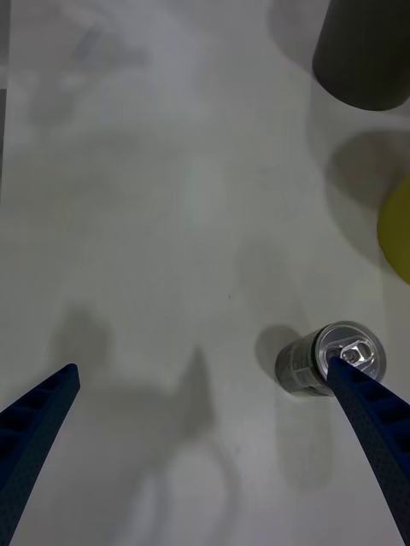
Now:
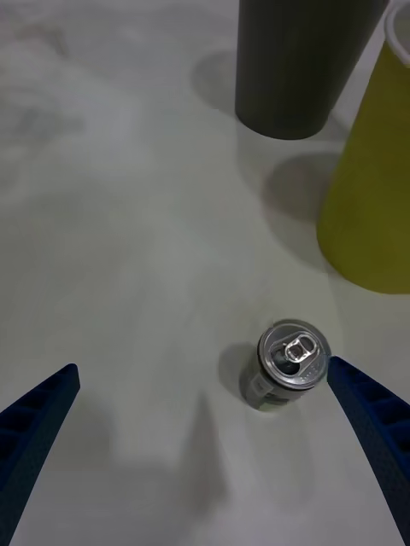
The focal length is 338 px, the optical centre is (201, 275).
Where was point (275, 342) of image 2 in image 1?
[332, 342]
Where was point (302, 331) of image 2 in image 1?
[361, 336]
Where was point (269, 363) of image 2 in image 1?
[322, 362]
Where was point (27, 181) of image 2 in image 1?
[82, 115]
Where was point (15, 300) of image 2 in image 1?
[63, 245]
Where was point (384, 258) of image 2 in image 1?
out of view
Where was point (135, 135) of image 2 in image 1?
[200, 79]
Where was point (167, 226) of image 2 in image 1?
[223, 189]
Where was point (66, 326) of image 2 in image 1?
[111, 279]
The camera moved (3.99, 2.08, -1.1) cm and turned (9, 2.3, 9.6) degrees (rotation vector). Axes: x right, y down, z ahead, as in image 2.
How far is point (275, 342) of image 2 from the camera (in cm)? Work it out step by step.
Same point in image 1: (332, 342)
Lens distortion: small
Corrected for the turn = (332, 342) rotated by (-9, -2.3, -9.6) degrees = (335, 375)
Disparity in x = 335 - 275 = 60 px
Pixels from centre = 335 - 201 = 134 px
Depth = (focal length · move right - pixels from centre · move ahead) / disparity = (338 · 3.99 - 134 · (-1.1)) / 60 = (1348.62 - (-147.4)) / 60 = 1496.02 / 60 = 24.9 cm
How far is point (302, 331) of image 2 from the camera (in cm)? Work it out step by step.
Same point in image 1: (361, 336)
Lens distortion: small
Corrected for the turn = (361, 336) rotated by (-9, -2.3, -9.6) degrees = (362, 363)
Disparity in x = 362 - 302 = 60 px
Pixels from centre = 362 - 201 = 161 px
Depth = (focal length · move right - pixels from centre · move ahead) / disparity = (338 · 3.99 - 161 · (-1.1)) / 60 = (1348.62 - (-177.1)) / 60 = 1525.72 / 60 = 25.4 cm
